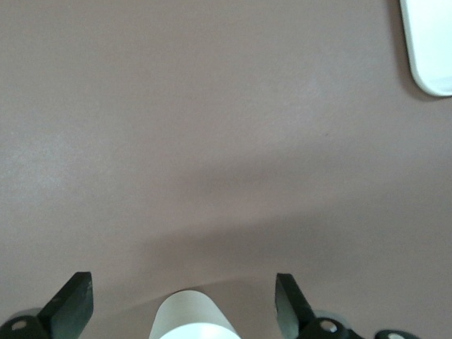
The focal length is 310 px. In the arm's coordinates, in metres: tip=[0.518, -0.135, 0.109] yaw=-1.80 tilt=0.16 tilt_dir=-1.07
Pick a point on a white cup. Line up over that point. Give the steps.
White cup: at (190, 331)
Spot straight below the gripper: (176, 243)
Offset right in the image ≈ 0.005 m
Offset up in the image ≈ -0.041 m
Image right, in the arm's axes = (cos(yaw), sin(yaw)) = (cos(-1.80), sin(-1.80)) = (-0.227, -0.974)
Image up, in the arm's axes = (-sin(yaw), cos(yaw)) = (0.974, -0.227)
Move = offset right * image right + offset up * image up = 0.005 * (-0.227, -0.974) + (-0.041) * (0.974, -0.227) = (-0.041, 0.004) m
Goal = tip + move = (0.518, -0.135) + (-0.041, 0.004) = (0.477, -0.131) m
Length of the move = sqrt((-0.041)^2 + 0.004^2) = 0.041 m
Already lined up (within 0.02 m)? 0.041 >= 0.02, so no
